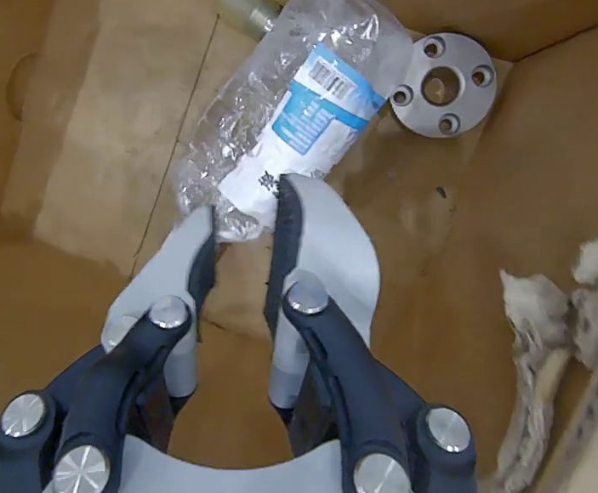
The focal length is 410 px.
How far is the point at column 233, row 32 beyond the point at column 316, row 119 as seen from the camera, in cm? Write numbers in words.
five centimetres

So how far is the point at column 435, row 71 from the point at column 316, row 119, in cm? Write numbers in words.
ten centimetres

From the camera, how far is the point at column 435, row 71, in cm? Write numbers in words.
twenty-four centimetres

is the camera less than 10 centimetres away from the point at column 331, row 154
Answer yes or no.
no

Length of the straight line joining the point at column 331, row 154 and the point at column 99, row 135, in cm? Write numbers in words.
seventeen centimetres

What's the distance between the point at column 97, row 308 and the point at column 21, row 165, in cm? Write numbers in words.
thirteen centimetres

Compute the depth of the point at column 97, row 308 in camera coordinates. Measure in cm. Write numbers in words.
twenty-five centimetres

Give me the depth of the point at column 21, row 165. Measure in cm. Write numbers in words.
twenty-seven centimetres

